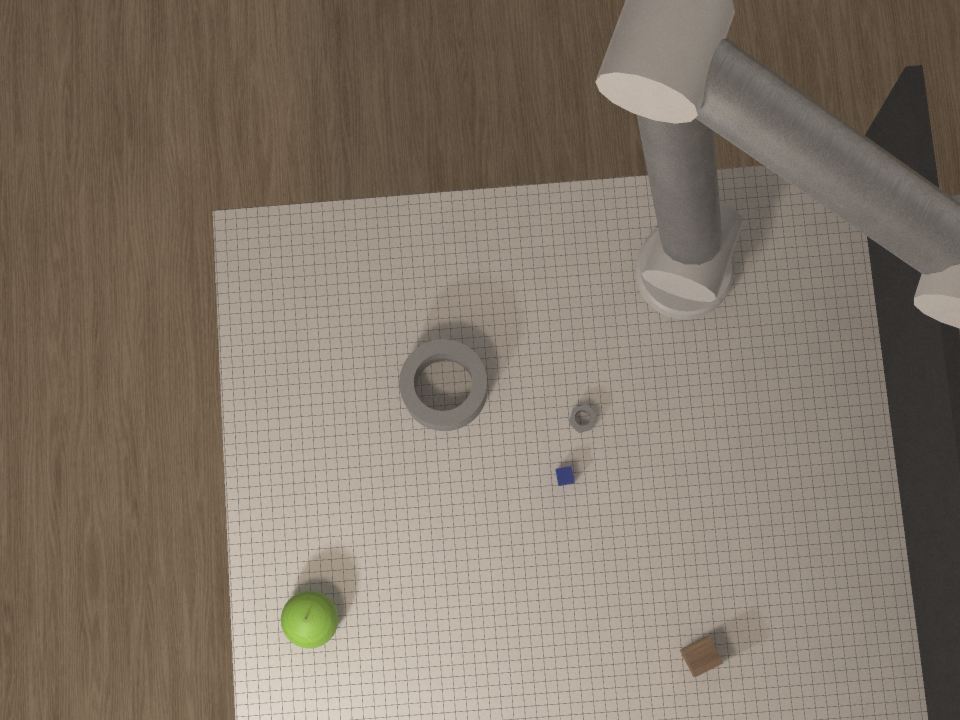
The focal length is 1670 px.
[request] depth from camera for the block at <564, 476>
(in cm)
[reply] From where the picture was taken, the block at <564, 476> is about 216 centimeters away.
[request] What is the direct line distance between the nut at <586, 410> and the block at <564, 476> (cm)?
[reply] The nut at <586, 410> and the block at <564, 476> sit about 9 centimeters from each other.
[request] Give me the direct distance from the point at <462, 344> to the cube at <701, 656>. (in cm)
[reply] Measured in 3D, the distance from the point at <462, 344> to the cube at <701, 656> is 50 centimeters.
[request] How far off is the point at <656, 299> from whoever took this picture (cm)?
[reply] The distance between the camera and the point at <656, 299> comes out to 219 centimeters.
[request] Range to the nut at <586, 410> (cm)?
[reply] Seen from the camera, the nut at <586, 410> lies at a depth of 218 centimeters.
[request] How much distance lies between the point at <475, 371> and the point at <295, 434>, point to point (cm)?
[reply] As the crow flies, the point at <475, 371> to the point at <295, 434> is 25 centimeters.
